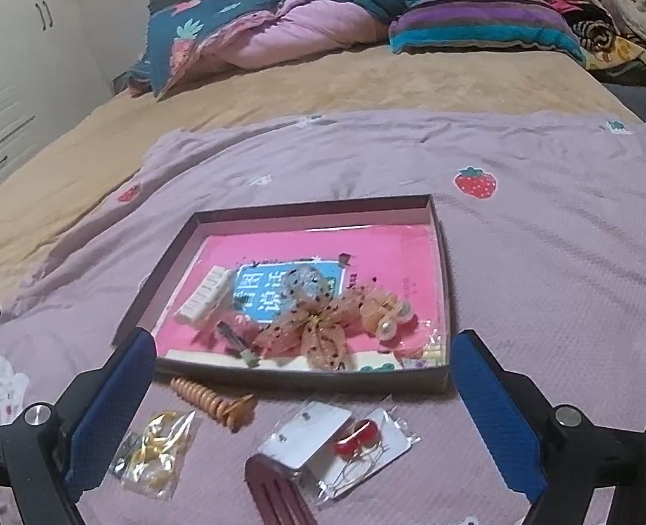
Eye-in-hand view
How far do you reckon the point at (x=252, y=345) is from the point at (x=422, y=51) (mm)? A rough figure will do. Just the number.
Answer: 1090
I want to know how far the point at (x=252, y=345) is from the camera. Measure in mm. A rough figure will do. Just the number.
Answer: 338
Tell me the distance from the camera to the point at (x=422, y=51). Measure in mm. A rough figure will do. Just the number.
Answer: 1059
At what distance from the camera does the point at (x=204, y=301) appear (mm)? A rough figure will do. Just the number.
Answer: 361
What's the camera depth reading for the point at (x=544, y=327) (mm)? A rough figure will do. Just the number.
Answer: 303
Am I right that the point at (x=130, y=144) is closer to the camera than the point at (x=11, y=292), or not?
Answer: No.
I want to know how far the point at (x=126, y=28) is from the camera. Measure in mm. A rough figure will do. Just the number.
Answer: 2140
